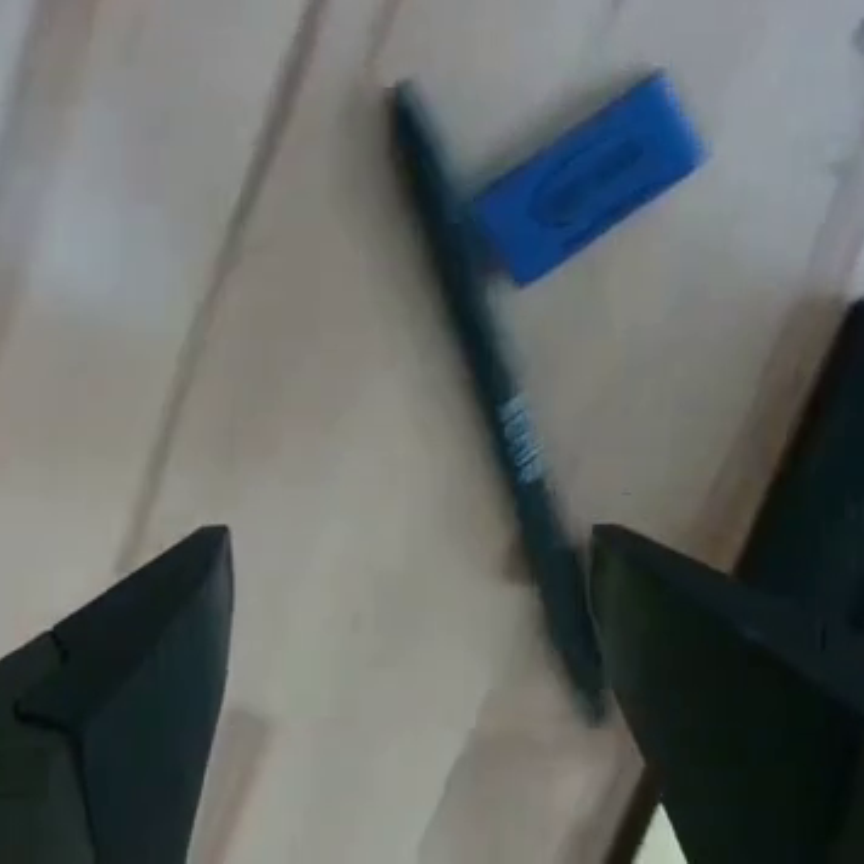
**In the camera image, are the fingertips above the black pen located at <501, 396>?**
No.

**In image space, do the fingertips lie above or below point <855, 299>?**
Below.

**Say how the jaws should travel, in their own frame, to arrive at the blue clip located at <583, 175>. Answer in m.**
Right: 0.035 meters, up: 0.047 meters, forward: 0.071 meters.

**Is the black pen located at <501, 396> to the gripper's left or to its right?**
Right.

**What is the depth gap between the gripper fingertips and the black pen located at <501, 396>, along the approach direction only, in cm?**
6.3 centimeters.

